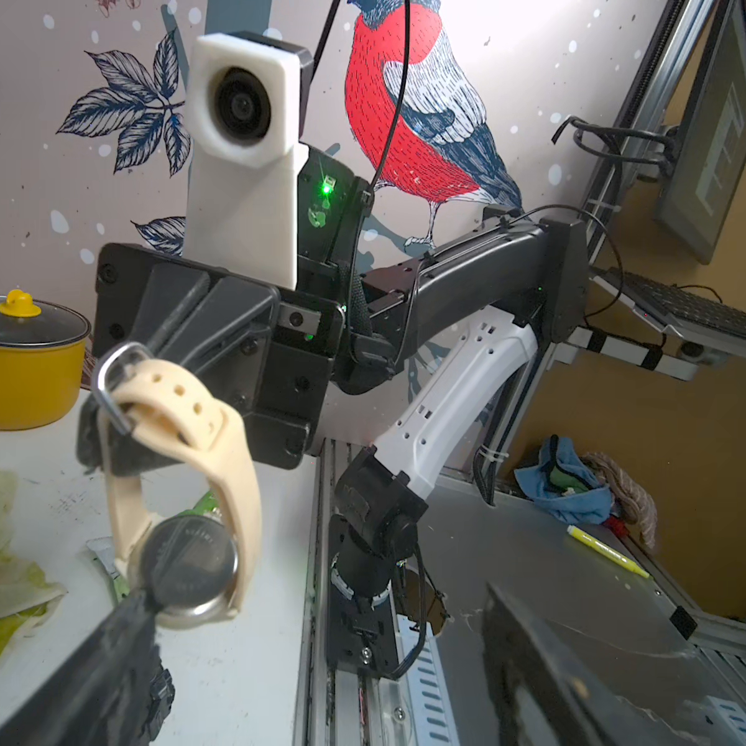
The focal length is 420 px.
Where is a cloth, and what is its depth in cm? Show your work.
Position in the image: (574, 506)
Endpoints: (539, 507), (589, 469)
Apparent span = sqrt((589 - 539)^2 + (507 - 469)^2) = 63 px
True span ≈ 11.0 cm
Distance = focal length * true span / apparent span = 420 * 11.0 / 63 = 73.3 cm
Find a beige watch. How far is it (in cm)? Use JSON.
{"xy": [159, 405], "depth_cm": 9.2}
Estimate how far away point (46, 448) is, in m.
0.546
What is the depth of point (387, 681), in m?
0.394
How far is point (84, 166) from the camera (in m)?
0.640
